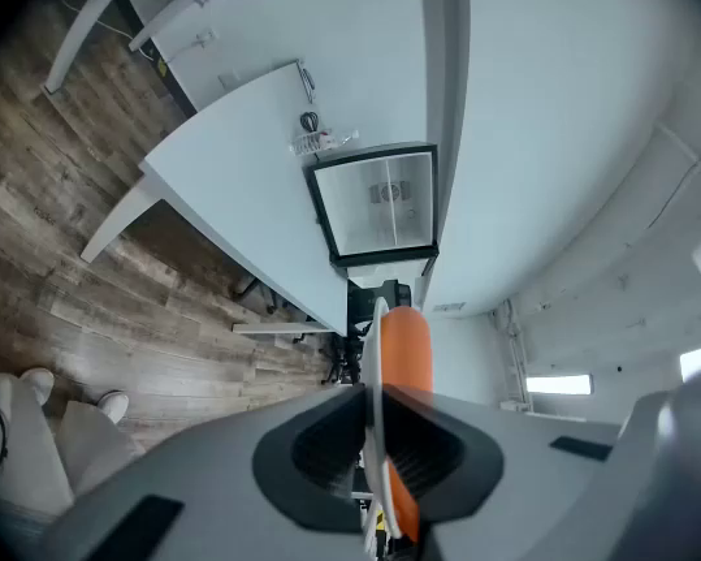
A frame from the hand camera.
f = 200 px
What distance is the carrot at 405,345 from the camera at, in centimetres? A rough figure will do. Don't use digits.
=> thirteen centimetres
Measure the straight-line distance from the point at 294,367 to the carrot at 405,345. In centimetres, please. A rough figure will do. Don't use digits.
=> one hundred ninety-one centimetres
how far away is the point at 494,271 from the camera in this shot
In centimetres, please. A rough figure will do. Don't use digits.
=> two hundred one centimetres
How far off is the point at 529,350 from whoever took this picture, in centimetres? A rough figure will do. Don't use digits.
=> two hundred twenty-eight centimetres
Find the distance between the point at 294,367 and the camera. In centimetres, please. A rough figure will do. Don't use digits.
=> one hundred seventy-seven centimetres
I want to know how far the point at 484,362 is from the camera. In centimetres, please. A rough figure will do. Don't use digits.
=> three hundred six centimetres
nearer the camera? the point at 264,297 or the point at 523,400
=> the point at 264,297
